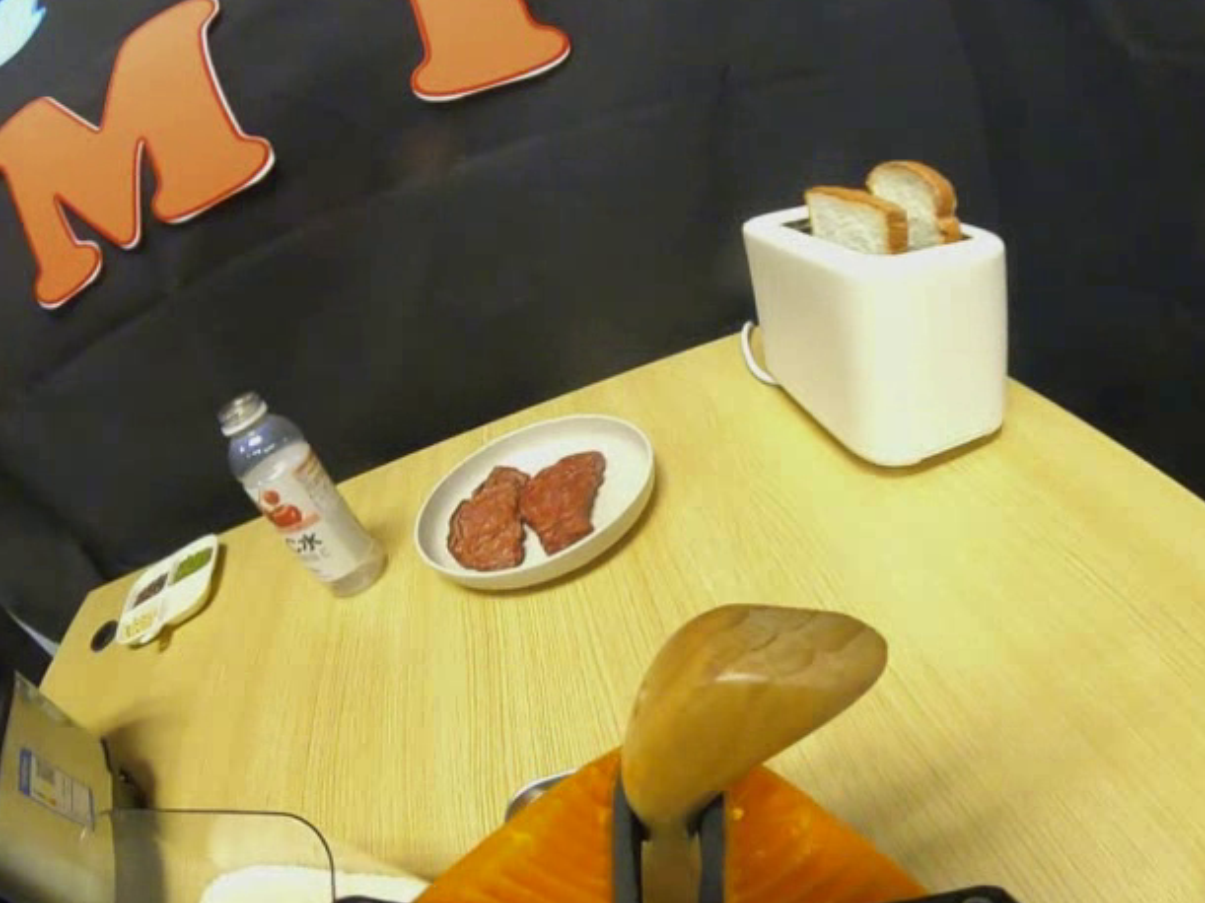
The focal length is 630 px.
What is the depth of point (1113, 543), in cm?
29.6
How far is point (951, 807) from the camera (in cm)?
21.4
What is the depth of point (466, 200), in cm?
57.5
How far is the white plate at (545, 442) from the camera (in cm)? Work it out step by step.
Actual size ≈ 20.7 cm
Opposite edges: (420, 554), (652, 455)
Size in pixels = √((652 - 420)² + (554 - 455)²) = 252 px
Depth = focal length · actual size / size in pixels = 630 · 20.7 / 252 = 51.8 cm
